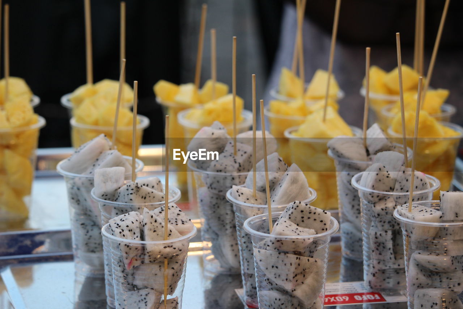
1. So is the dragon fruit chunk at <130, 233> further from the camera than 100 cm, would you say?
No
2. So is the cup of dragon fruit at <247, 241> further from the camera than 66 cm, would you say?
Yes
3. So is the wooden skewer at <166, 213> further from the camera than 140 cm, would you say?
No
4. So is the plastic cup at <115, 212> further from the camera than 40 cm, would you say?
Yes
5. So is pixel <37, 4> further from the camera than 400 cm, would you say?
No
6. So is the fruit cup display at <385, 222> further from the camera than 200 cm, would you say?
No
